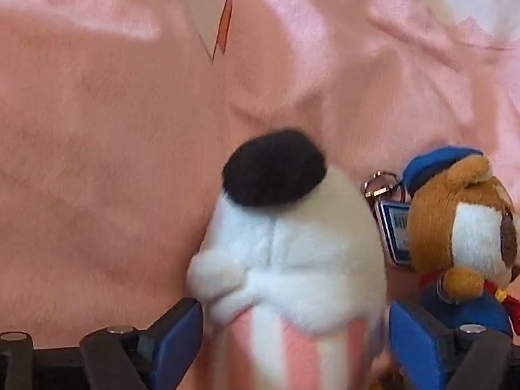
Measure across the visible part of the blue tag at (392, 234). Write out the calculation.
True size ≈ 2.8 cm
Endpoints: (391, 199), (393, 263)
Size in the image = √((393 - 391)² + (263 - 199)²) = 64 px
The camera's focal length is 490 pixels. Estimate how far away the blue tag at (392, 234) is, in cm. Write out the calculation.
Distance from the camera = focal length · true size / size in the image = 490 · 2.8 / 64 = 21.4 cm
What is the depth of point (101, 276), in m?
0.152
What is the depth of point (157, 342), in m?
0.102
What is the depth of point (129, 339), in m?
0.099
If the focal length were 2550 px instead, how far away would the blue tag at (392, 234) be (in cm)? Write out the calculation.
Distance from the camera = focal length · true size / size in the image = 2550 · 2.8 / 64 = 111.6 cm
